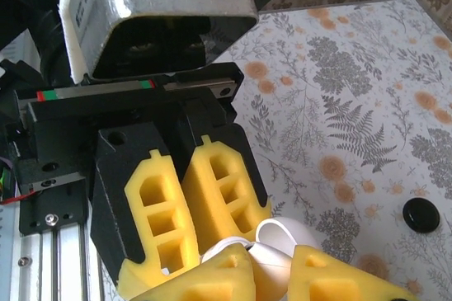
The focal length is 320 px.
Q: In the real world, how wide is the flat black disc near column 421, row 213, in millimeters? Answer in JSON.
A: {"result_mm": 50}
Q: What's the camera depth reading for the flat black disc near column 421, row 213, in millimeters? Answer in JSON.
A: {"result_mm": 433}
